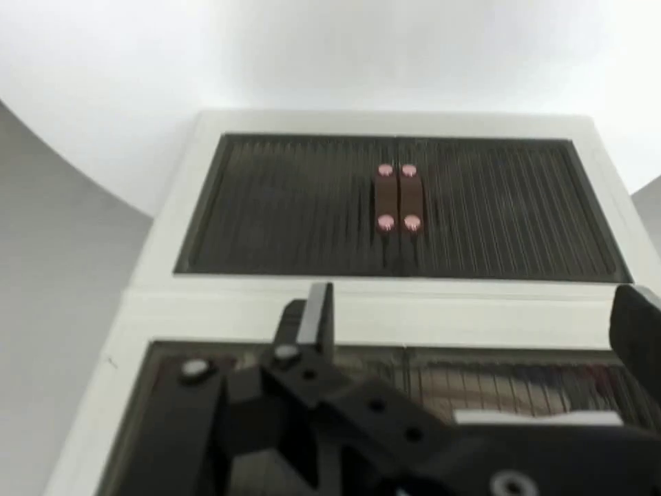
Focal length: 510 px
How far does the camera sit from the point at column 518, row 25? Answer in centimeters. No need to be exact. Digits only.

49

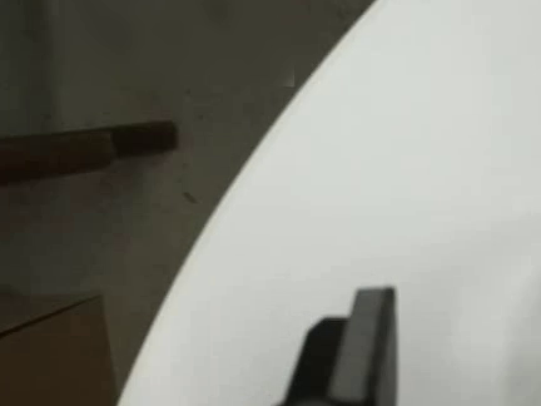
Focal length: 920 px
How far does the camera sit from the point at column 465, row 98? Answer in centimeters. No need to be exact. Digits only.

27

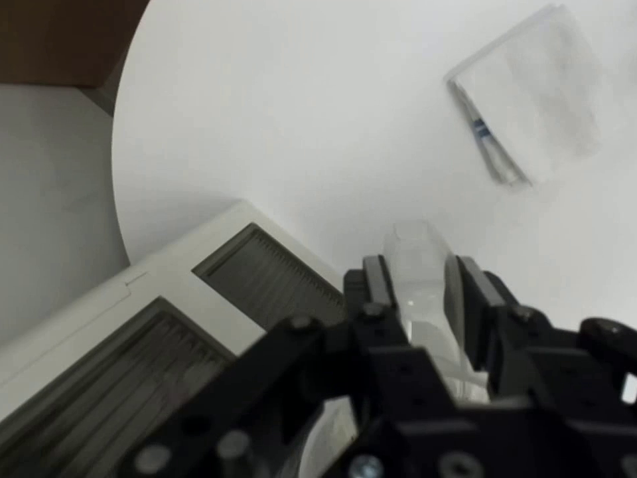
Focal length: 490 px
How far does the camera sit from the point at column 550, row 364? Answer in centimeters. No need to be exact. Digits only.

10

